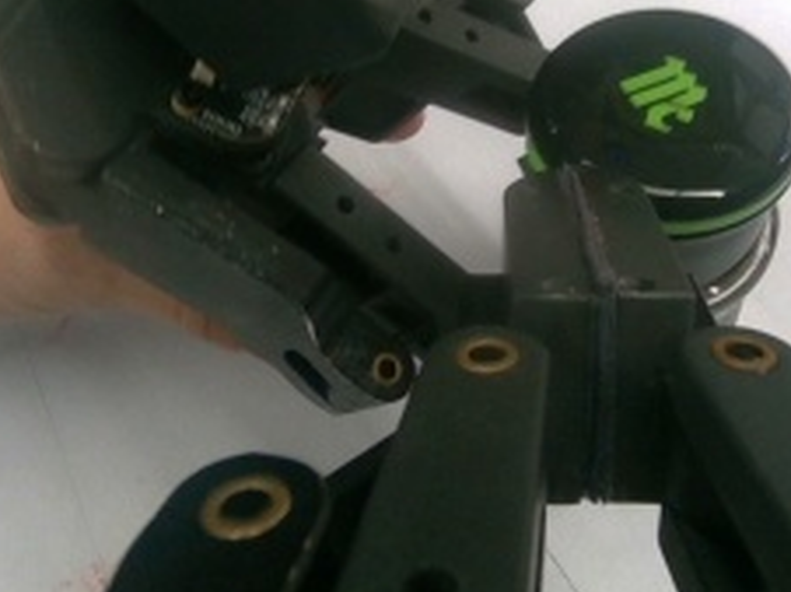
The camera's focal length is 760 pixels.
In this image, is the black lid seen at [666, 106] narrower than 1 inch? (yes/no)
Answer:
no
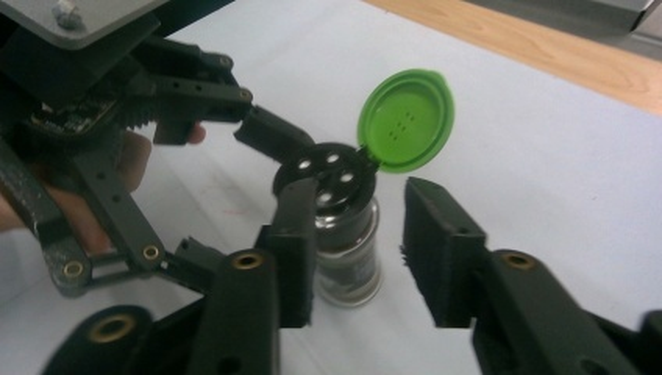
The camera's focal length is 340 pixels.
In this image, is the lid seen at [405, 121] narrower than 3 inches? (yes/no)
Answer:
yes
